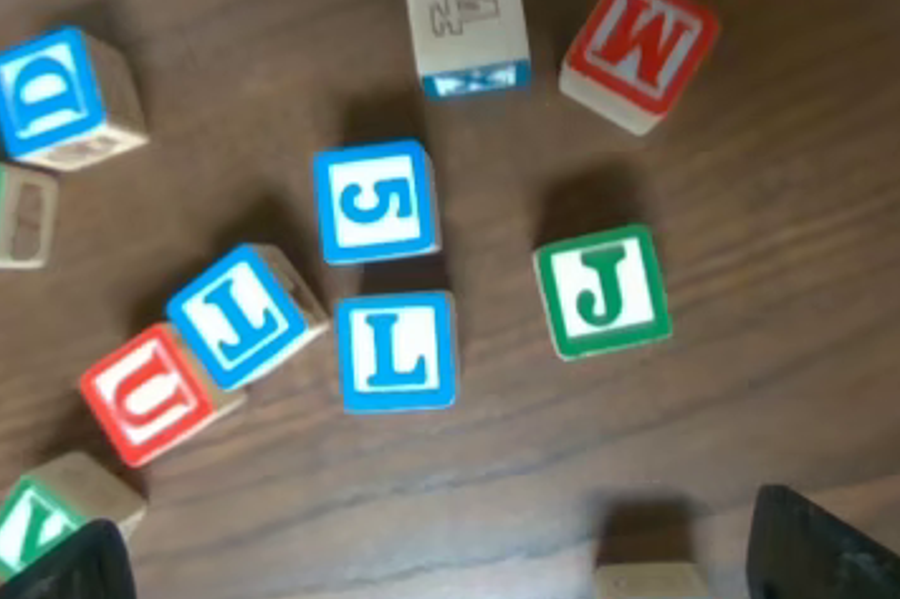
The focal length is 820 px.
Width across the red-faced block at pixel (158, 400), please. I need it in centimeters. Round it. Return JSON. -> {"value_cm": 3}
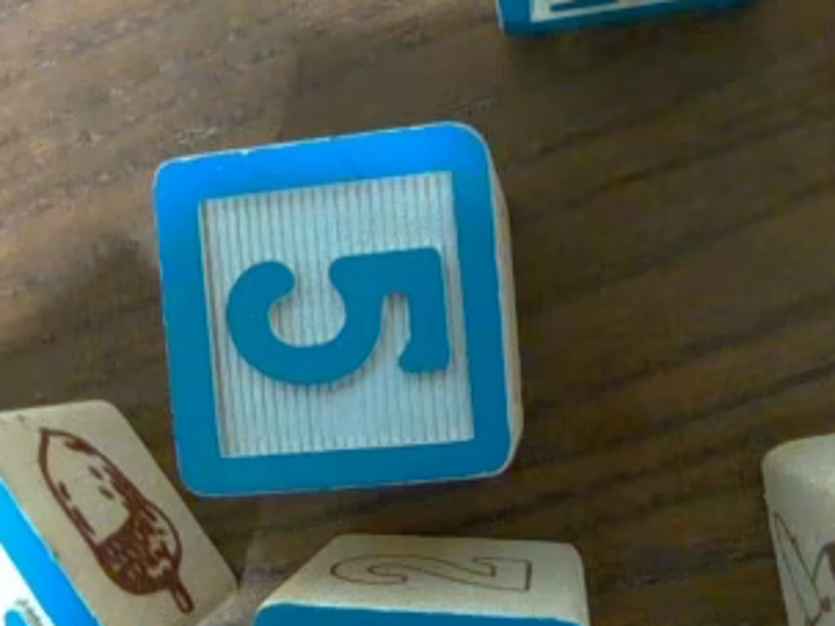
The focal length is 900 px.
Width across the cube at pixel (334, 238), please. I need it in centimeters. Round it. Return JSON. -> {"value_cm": 3}
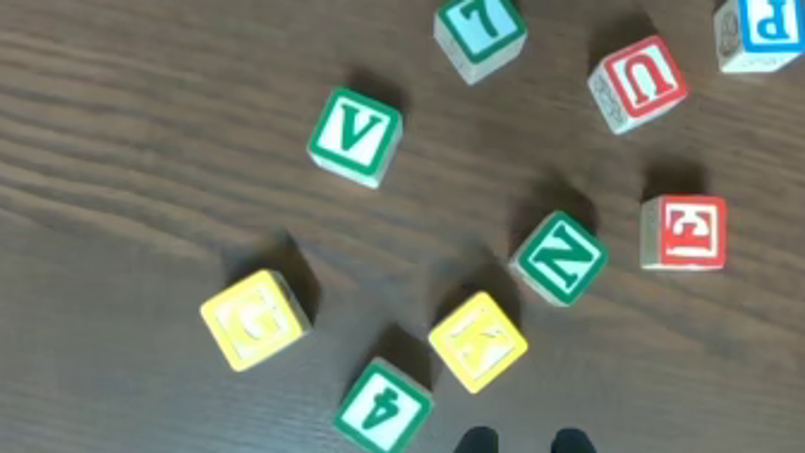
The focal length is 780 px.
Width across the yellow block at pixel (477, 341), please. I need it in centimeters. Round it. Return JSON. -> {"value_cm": 3}
